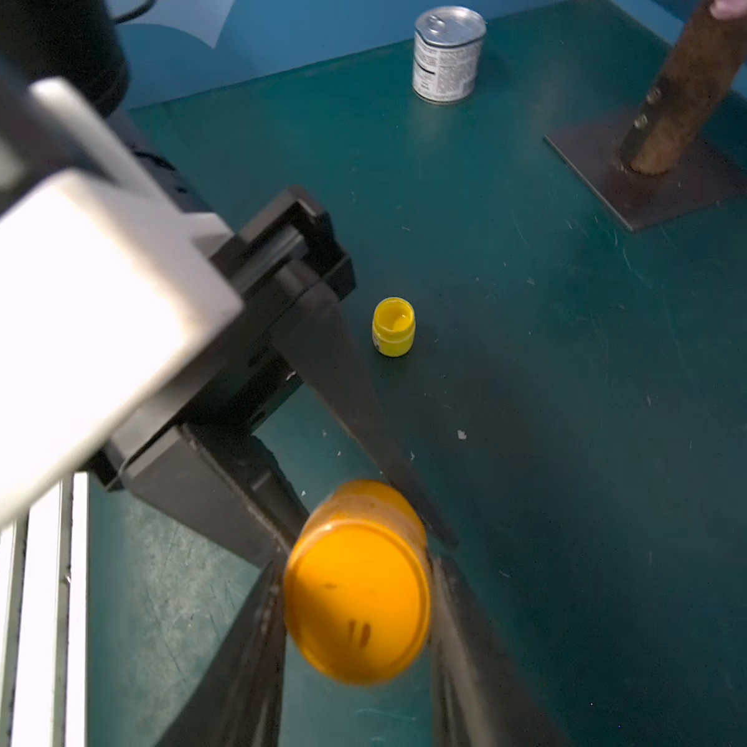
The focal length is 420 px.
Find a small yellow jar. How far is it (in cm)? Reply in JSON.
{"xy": [393, 326], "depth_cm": 31.9}
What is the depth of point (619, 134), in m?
0.448
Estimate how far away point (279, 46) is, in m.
0.535
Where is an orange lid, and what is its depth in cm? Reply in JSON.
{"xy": [360, 586], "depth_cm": 8.5}
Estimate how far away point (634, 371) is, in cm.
31.9
